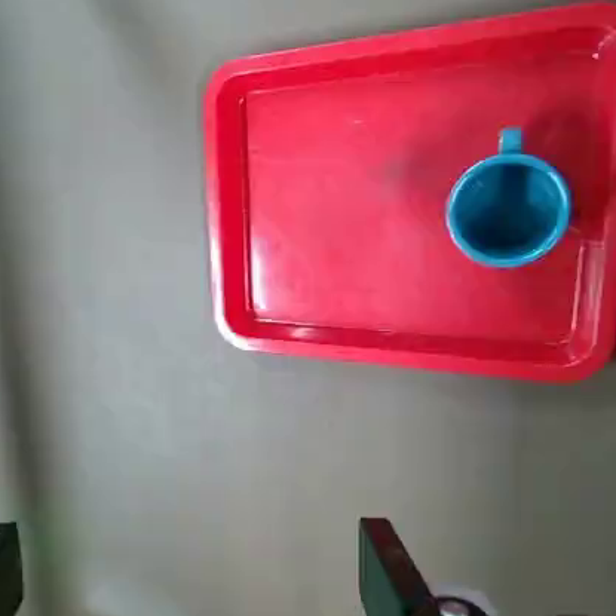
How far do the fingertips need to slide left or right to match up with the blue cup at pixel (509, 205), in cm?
22.7 centimeters to the right.
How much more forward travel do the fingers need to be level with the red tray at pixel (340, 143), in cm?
36.7 centimeters.
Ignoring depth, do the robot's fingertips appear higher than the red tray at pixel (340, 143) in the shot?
No.
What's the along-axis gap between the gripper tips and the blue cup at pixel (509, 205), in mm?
303 millimeters.
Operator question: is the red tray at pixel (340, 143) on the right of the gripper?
Yes.
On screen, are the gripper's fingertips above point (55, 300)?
No.
